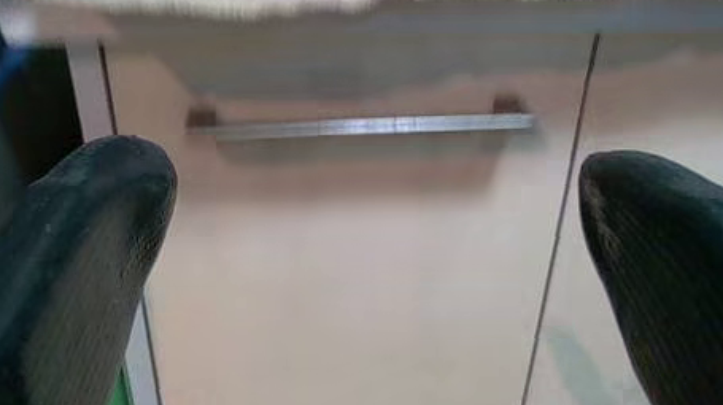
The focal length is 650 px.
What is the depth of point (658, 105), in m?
0.417
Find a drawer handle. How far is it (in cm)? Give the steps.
Location: (510, 116)
Opposite edges: (186, 125), (531, 115)
Apparent size = √((531 − 186)² + (125 − 115)²) = 345 px
Real size ≈ 20.9 cm
Depth = focal length × real size ÷ apparent size = 650 × 20.9 ÷ 345 = 39.4 cm
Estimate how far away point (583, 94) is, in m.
0.409
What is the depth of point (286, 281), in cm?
45.5
